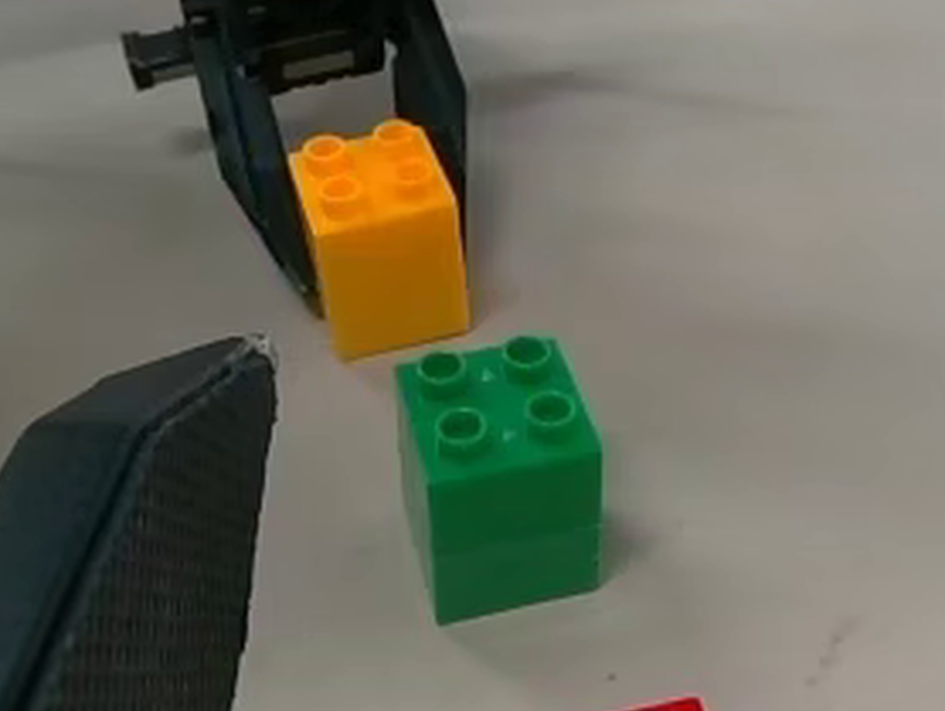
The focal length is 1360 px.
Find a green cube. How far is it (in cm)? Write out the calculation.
Position in the image: (501, 454)
Edges: (481, 351), (525, 602)
Size in pixels = sqrt((525 - 481)**2 + (602 - 351)**2) = 255 px
True size ~ 4.6 cm
Distance = focal length * true size / size in pixels = 1360 * 4.6 / 255 = 24.5 cm
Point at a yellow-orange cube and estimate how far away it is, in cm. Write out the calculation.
Position in the image: (382, 216)
Edges: (313, 253), (456, 220)
Size in pixels = sqrt((456 - 313)**2 + (253 - 220)**2) = 147 px
True size ~ 3.0 cm
Distance = focal length * true size / size in pixels = 1360 * 3.0 / 147 = 27.8 cm
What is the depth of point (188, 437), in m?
0.080
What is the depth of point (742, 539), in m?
0.260
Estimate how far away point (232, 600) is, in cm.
8.9
